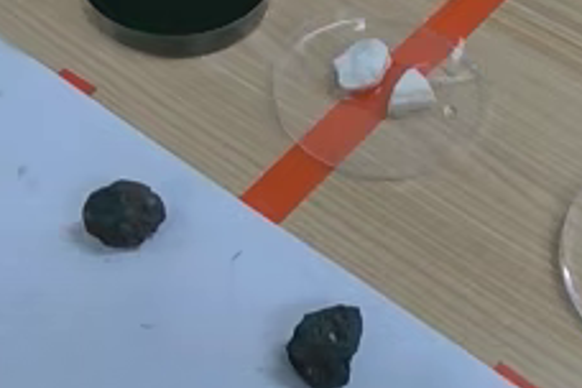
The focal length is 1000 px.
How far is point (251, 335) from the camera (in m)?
0.352
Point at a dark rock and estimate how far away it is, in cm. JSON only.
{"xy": [322, 343], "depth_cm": 33.2}
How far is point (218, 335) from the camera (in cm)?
35.1
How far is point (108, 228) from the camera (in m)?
0.364
